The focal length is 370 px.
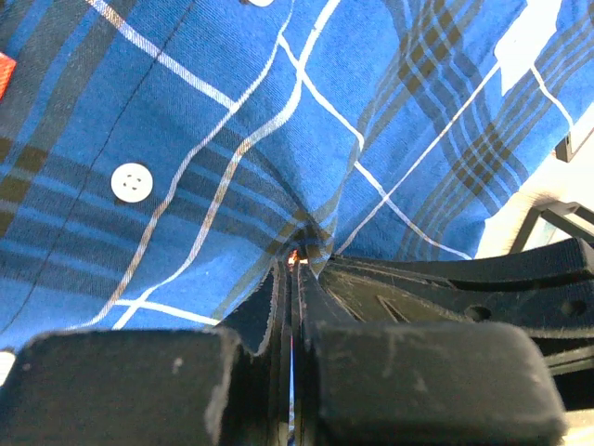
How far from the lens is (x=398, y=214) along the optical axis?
0.694ft

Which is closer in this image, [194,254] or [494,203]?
[194,254]

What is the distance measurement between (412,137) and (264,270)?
3.98 inches

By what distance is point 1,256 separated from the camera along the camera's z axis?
0.101m

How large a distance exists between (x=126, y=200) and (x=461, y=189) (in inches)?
7.95

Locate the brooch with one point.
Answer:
(293,255)

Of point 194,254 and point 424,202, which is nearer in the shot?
point 194,254

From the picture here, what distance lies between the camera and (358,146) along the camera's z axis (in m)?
0.152

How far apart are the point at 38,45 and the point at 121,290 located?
7.8cm

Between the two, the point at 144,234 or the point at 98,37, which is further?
the point at 144,234

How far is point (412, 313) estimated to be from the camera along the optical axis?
166 millimetres

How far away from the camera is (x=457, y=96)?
0.191 meters

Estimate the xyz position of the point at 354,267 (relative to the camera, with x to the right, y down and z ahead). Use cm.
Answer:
(2.9, 2.2, 18.7)

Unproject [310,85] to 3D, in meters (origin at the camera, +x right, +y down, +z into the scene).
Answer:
(0.004, -0.049, 0.127)

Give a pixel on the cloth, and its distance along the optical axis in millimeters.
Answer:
[187, 111], 113 millimeters

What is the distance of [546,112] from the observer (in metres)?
0.243

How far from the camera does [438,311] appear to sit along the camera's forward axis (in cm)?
15.9

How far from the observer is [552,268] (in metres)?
0.151

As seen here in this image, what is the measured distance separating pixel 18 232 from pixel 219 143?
0.216ft
